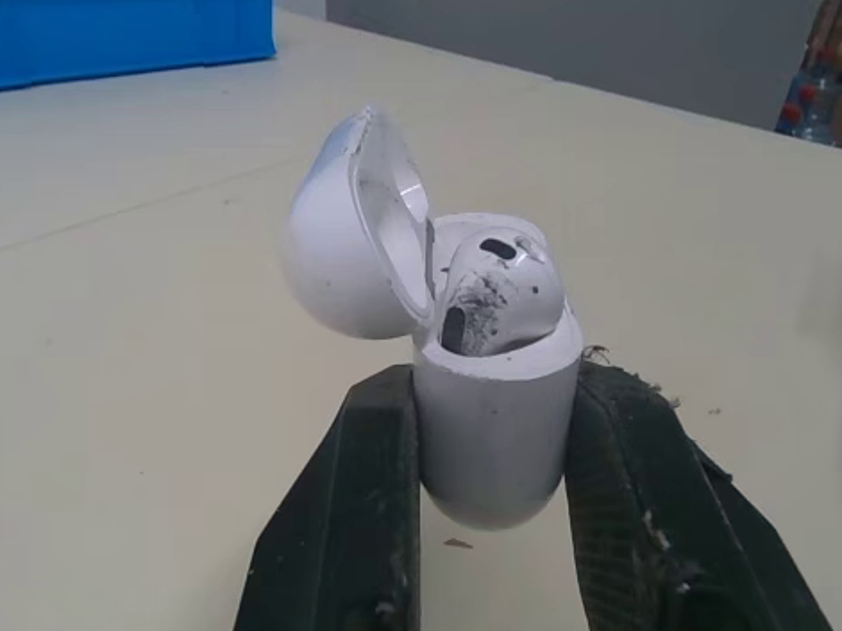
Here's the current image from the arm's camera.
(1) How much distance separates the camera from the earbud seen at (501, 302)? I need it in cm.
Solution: 7.6
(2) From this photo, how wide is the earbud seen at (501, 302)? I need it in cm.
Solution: 1.3
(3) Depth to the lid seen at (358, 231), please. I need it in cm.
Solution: 7.0
